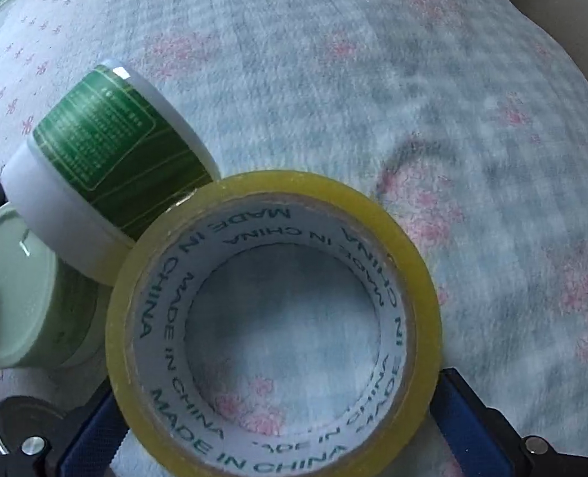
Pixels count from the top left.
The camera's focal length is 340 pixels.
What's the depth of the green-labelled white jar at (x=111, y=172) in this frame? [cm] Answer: around 9.1 cm
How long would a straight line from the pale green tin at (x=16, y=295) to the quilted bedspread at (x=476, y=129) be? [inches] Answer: around 8.7 in
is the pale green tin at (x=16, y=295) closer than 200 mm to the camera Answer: yes
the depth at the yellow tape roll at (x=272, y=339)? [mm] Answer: around 125 mm
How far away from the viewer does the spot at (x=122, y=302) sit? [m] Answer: around 0.089 m
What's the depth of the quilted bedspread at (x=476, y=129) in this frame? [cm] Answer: around 14.6 cm
